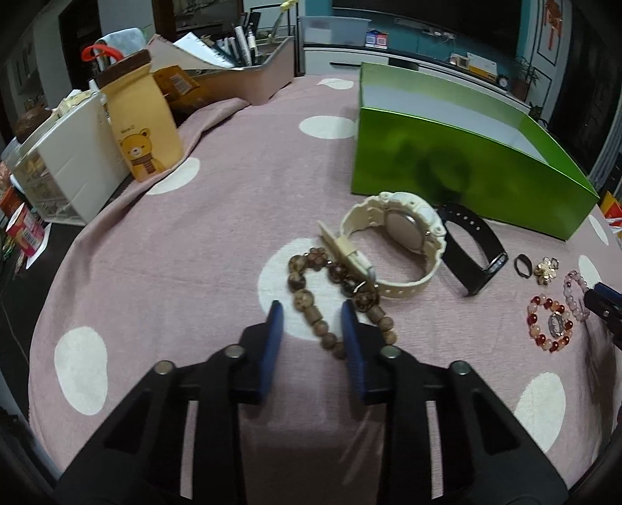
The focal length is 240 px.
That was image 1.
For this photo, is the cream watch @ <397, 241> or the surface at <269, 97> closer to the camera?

The cream watch @ <397, 241>

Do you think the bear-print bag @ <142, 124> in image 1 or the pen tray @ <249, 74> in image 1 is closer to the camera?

The bear-print bag

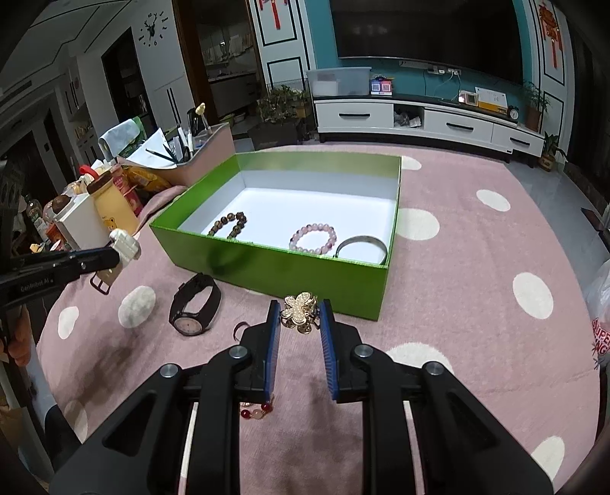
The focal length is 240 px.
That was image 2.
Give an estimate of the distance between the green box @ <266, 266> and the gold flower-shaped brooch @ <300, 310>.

8.7cm

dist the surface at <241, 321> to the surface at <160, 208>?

37.0cm

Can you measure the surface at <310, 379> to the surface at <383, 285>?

9.6cm

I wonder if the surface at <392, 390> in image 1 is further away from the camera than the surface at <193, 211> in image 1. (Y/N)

N

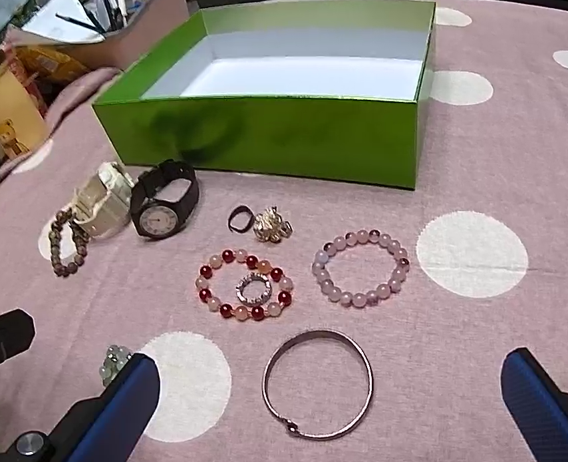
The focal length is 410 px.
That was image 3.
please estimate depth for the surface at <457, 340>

20.5cm

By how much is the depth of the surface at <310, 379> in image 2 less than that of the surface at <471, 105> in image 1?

7.5cm

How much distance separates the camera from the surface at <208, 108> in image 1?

27.3cm

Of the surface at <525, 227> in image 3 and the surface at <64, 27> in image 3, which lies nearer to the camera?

The surface at <525, 227> in image 3

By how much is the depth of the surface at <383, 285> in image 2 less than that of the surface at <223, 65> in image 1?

9.0cm

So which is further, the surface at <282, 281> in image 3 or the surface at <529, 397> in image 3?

The surface at <282, 281> in image 3

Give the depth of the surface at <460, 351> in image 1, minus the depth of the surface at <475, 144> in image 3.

-19.2cm

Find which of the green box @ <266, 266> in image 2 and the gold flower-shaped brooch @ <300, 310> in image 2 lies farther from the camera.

The green box

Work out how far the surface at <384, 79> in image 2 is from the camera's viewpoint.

138.0cm

